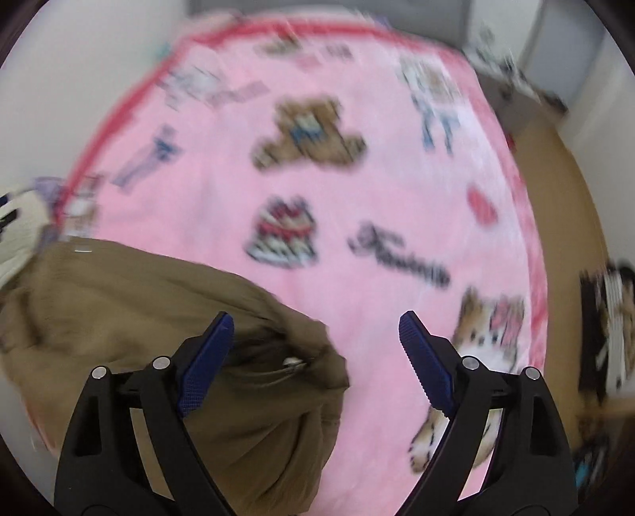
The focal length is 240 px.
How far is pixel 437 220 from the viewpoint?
339mm

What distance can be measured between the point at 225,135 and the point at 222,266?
10.94 inches

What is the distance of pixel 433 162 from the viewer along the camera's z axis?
38.5cm

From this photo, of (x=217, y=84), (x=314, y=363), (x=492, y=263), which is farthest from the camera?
(x=217, y=84)

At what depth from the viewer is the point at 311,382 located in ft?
0.615

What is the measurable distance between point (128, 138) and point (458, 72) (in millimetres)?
1074

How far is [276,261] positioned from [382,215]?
163mm

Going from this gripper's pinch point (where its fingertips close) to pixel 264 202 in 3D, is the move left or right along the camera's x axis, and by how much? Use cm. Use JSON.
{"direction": "left", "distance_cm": 7.9}

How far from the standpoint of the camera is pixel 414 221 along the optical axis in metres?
0.337

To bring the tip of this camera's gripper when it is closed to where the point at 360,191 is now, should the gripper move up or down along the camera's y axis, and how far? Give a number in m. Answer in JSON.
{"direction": "up", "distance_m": 0.125}

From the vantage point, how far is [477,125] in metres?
0.453

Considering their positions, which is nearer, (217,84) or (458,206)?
(458,206)

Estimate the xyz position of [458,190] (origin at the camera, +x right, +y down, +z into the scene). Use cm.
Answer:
(24.5, -10.4, 36.3)

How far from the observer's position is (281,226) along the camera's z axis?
0.337 m

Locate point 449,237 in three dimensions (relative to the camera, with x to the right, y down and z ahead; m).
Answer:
(0.200, -0.020, 0.329)

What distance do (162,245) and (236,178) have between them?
16.5cm

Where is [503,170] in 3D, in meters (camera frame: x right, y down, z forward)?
(0.410, -0.176, 0.397)

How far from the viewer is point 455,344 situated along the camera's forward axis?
0.273 m

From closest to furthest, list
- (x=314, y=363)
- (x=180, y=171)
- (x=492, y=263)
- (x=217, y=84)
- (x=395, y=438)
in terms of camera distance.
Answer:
(x=314, y=363) < (x=395, y=438) < (x=492, y=263) < (x=180, y=171) < (x=217, y=84)

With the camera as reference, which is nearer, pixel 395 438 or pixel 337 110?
pixel 395 438

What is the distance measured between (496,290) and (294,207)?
0.337 metres

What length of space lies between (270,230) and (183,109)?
0.468 metres

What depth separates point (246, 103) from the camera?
471 mm

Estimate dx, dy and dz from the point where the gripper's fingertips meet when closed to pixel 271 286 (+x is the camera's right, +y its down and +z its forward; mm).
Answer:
(-58, 9, 175)

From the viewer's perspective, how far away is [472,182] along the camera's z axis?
37.3 cm

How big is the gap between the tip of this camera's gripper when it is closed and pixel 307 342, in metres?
0.055

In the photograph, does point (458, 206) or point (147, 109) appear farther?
point (147, 109)
